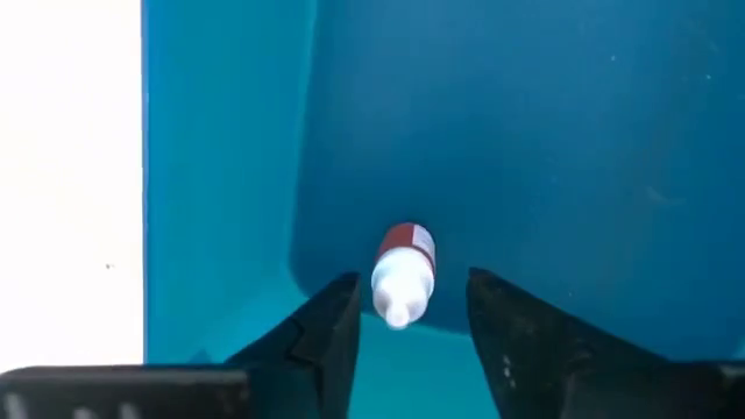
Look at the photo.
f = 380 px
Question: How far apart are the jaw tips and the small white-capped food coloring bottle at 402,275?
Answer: 1.5 cm

